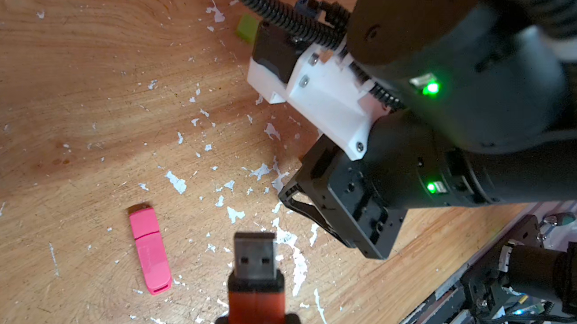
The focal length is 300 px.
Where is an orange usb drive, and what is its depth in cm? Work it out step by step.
Location: (254, 269)
Opposite edges: (228, 315), (284, 314)
Span in the image = sqrt((284 - 228)^2 + (315 - 314)^2) = 56 px
True span: about 1.5 cm
Depth = focal length * true span / span in the image = 300 * 1.5 / 56 = 8.0 cm
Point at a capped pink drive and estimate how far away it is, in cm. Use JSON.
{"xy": [150, 252], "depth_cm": 21.8}
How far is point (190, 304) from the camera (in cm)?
23.6
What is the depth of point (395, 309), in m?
0.333
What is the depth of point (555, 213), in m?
0.513
